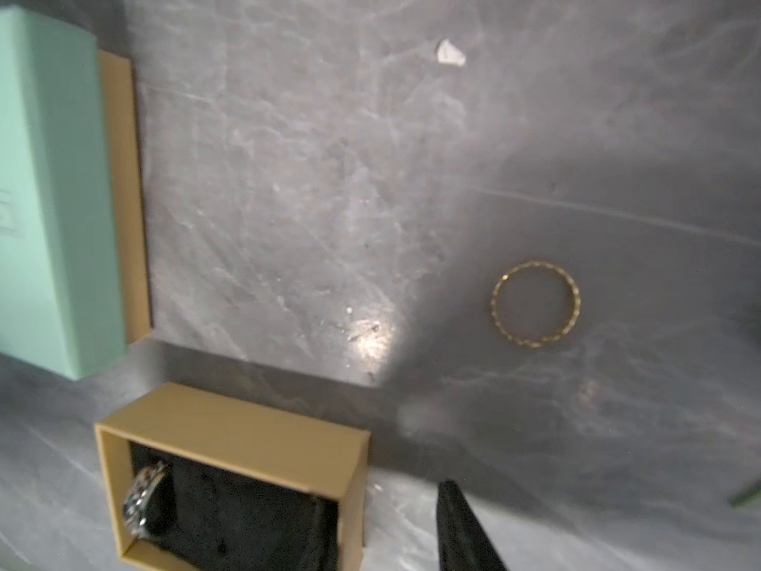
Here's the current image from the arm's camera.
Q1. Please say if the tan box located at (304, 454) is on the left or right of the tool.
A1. left

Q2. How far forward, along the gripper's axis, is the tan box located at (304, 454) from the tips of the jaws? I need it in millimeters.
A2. 6 mm

